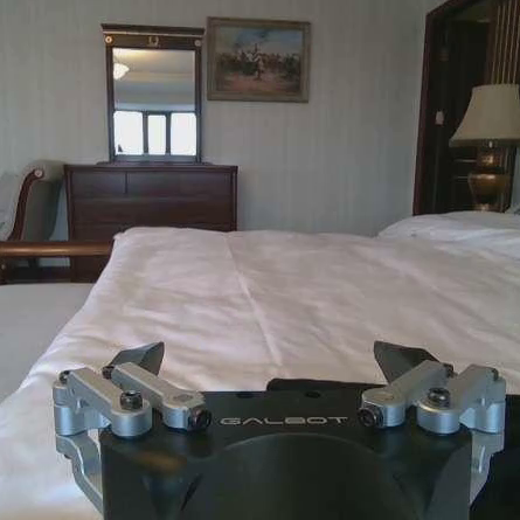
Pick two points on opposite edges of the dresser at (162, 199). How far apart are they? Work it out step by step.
Actual span ≈ 112.2 cm
Opposite edges: (67, 203), (235, 196)
Apparent span = √((235 - 67)² + (203 - 196)²) = 168 px
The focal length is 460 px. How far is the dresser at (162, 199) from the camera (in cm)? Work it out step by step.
Depth = focal length × actual span / apparent span = 460 × 112.2 / 168 = 307.2 cm
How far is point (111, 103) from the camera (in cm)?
338.8
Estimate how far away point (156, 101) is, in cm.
346.0
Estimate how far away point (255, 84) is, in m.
3.562
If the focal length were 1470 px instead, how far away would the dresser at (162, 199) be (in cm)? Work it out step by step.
Depth = focal length × actual span / apparent span = 1470 × 112.2 / 168 = 981.8 cm
